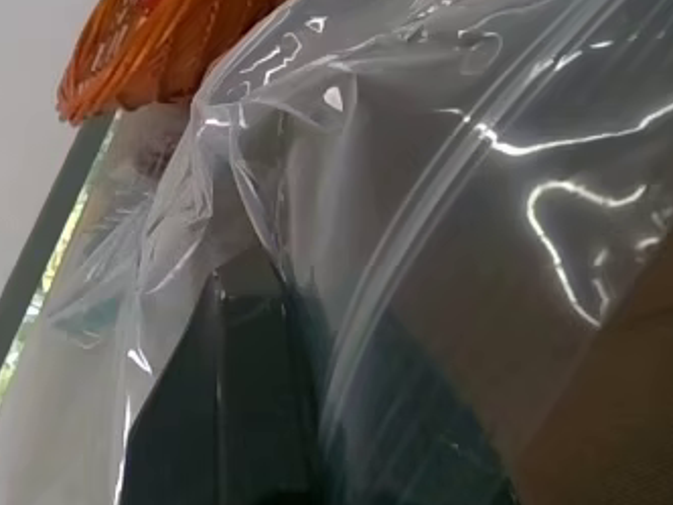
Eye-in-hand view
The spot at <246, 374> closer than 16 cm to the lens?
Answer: yes
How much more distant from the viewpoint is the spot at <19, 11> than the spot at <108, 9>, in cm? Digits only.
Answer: 11.7
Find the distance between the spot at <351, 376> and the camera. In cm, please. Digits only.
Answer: 7.4
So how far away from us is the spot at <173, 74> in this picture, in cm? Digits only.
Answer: 43.4
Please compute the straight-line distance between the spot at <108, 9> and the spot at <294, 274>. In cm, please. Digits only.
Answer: 55.5
